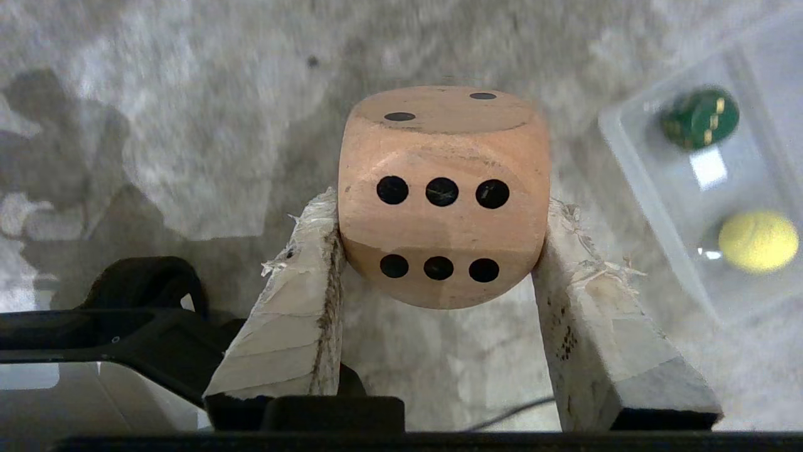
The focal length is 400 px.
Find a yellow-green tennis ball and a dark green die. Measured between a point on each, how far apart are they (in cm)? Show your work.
Yellow-green tennis ball: at (757, 242), depth ≈ 43.0 cm
Dark green die: at (699, 117), depth ≈ 39.2 cm
Gap across the image ≈ 15.4 cm
Depth gap = 43.0 − 39.2 = 3.8 cm
Total distance = √(gap across the image² + depth gap²) = √(15.4² + 3.8²) = 15.9 cm
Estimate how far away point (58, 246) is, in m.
0.536
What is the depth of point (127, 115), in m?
0.482
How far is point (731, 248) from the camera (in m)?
0.442
